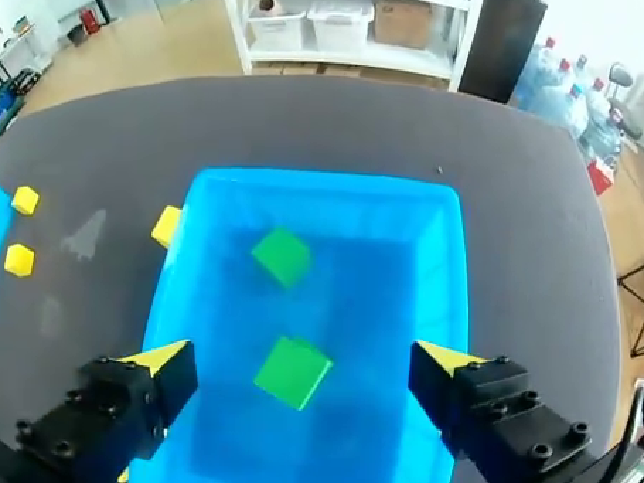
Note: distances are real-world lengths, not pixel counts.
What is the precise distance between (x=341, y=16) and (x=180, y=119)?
1.15 metres

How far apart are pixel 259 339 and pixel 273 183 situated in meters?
0.11

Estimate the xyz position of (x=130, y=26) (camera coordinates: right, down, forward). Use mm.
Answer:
(-2089, -2387, 2140)

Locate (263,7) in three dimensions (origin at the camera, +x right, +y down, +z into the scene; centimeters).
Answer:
(-24.7, -102.7, 100.1)

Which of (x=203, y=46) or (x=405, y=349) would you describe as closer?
(x=405, y=349)

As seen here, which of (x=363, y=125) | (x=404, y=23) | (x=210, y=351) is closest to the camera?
(x=210, y=351)

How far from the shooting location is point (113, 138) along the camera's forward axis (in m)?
0.32

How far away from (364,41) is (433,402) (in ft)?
4.83

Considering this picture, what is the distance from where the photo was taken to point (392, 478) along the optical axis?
152 millimetres

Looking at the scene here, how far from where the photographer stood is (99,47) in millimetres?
2045

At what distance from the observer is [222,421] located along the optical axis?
0.18 metres

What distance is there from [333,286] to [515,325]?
15.4cm

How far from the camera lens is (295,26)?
112.7 cm

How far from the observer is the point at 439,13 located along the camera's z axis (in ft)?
3.71

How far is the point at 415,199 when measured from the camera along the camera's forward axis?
0.18 m

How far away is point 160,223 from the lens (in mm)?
220

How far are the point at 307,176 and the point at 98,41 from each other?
3980 mm

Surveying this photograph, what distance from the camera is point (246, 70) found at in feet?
4.58

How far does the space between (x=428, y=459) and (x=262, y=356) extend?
0.426 ft

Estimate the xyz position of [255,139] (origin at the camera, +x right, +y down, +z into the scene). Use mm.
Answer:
(-68, -104, 289)

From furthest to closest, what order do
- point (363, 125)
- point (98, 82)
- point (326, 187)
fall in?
1. point (98, 82)
2. point (363, 125)
3. point (326, 187)

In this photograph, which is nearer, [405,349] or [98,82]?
[405,349]

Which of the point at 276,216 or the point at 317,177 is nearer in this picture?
the point at 317,177
